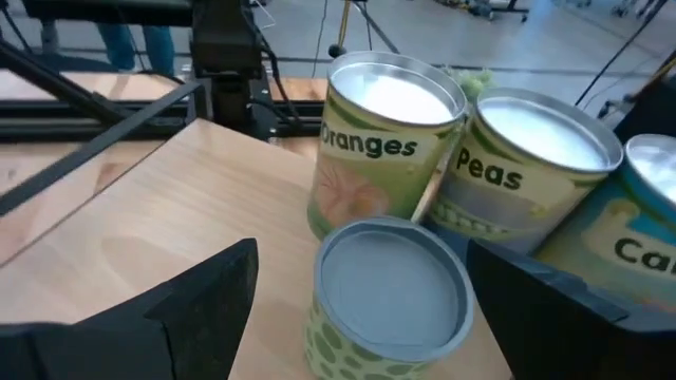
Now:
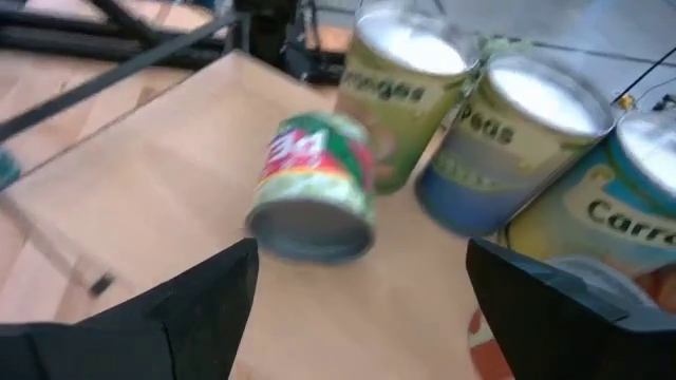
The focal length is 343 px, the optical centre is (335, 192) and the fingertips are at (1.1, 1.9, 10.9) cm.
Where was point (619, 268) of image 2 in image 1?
[658, 308]
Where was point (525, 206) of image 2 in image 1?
[536, 247]
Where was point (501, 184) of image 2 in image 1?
[513, 230]
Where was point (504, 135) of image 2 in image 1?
[510, 180]
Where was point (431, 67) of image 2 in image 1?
[421, 116]
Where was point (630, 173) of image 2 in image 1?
[654, 206]
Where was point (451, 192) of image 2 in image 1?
[457, 244]
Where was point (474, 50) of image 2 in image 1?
[460, 93]
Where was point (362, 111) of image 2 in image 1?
[350, 172]
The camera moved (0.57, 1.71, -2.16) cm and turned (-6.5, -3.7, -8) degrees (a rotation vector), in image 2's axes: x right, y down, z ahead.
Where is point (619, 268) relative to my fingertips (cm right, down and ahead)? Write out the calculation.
Same point in image 1: (658, 308)
Lens distortion: small
Corrected for the turn = (658, 308) rotated by (6.5, 3.7, 8) degrees = (671, 318)
Disparity in x = 671 - 619 = 52 px
Pixels from centre = 671 - 335 = 336 px
Depth = (focal length * move right - pixels from centre * move ahead) / disparity = (343 * 0.57 - 336 * (-2.16)) / 52 = (195.51 - (-725.76)) / 52 = 921.27 / 52 = 17.7 cm
Right of the camera ~ 14.9 cm
Down from the camera ~ 4.0 cm
Offset = (right, down, depth) - fingertips = (14.9, 4.0, 17.7) - (1.1, 1.9, 10.9) = (13.8, 2.1, 6.8) cm
Between the fingers? no
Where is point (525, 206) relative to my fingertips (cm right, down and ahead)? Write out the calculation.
Same point in image 1: (536, 247)
Lens distortion: small
Corrected for the turn = (536, 247) rotated by (6.5, 3.7, 8) degrees = (556, 239)
Disparity in y = 239 - 206 = 33 px
Pixels from centre = 239 - 192 = 47 px
Depth = (focal length * move down - pixels from centre * move ahead) / disparity = (343 * 1.71 - 47 * (-2.16)) / 33 = (586.53 - (-101.52)) / 33 = 688.05 / 33 = 20.8 cm
Right of the camera = (x - centre x) * depth / focal length = (525 - 335) * 20.8 / 343 = 11.5 cm
Down from the camera = (y - centre y) * depth / focal length = (206 - 192) * 20.8 / 343 = 0.8 cm
Offset = (right, down, depth) - fingertips = (11.5, 0.8, 20.8) - (1.1, 1.9, 10.9) = (10.4, -1.1, 9.9) cm
Between the fingers? no
